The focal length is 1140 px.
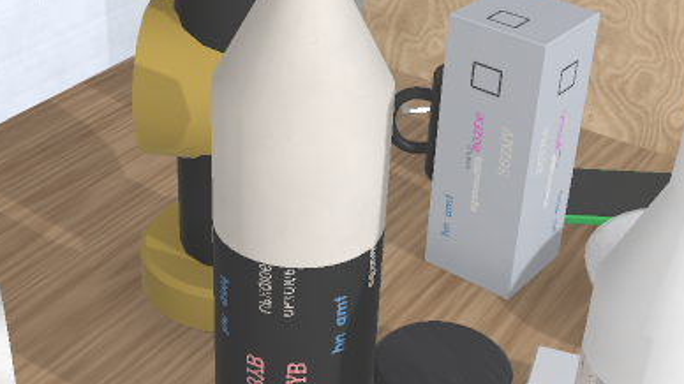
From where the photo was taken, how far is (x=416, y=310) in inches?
30.46

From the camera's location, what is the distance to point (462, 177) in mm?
768

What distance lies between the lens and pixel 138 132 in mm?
686

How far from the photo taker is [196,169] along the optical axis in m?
0.71

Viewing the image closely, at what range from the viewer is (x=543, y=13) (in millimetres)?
727

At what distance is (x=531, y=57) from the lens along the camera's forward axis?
0.69 metres

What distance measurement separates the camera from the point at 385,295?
78.7 centimetres

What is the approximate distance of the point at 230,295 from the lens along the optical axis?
57.4 centimetres
